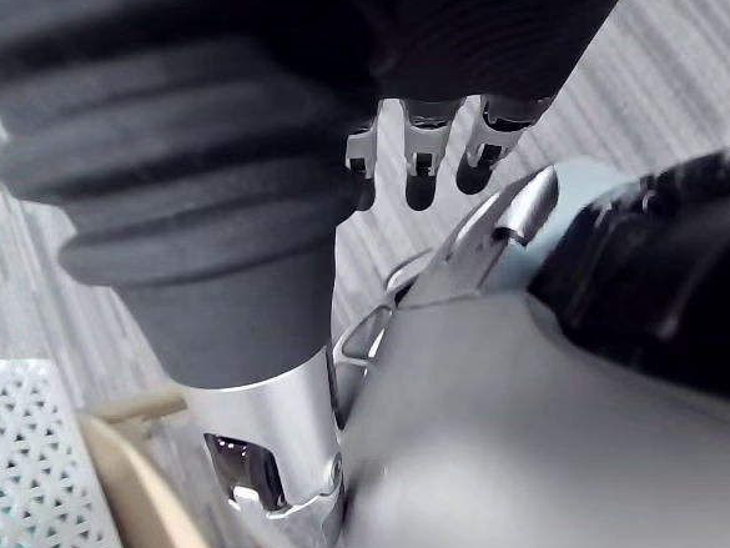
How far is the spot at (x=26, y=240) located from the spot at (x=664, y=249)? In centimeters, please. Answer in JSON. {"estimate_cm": 119.1}
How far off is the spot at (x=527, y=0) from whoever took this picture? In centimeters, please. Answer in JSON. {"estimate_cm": 6.8}
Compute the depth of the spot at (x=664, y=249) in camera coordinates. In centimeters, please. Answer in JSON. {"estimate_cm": 12.6}
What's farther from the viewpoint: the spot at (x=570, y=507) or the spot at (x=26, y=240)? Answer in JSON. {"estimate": "spot at (x=26, y=240)"}
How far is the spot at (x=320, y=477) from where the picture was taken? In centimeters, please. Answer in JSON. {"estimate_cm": 7.5}
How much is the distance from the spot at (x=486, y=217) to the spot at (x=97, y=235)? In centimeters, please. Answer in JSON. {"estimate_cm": 14.4}
